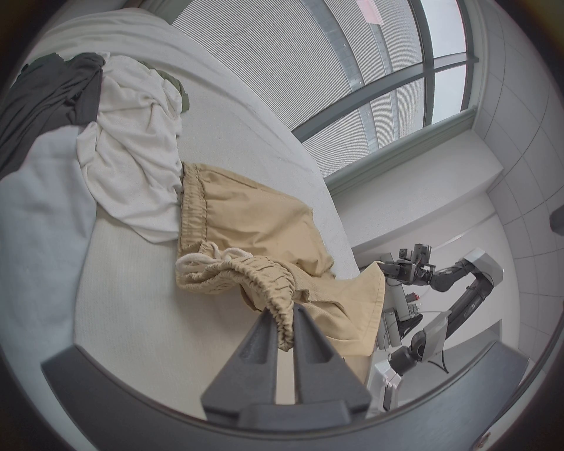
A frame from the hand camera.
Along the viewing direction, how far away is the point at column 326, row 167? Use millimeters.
1750
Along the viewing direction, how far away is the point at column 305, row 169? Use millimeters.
884
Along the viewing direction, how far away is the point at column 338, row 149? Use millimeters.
1518
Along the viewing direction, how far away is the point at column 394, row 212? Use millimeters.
1676
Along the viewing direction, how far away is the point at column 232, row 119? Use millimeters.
377
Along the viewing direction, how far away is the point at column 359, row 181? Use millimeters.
1876
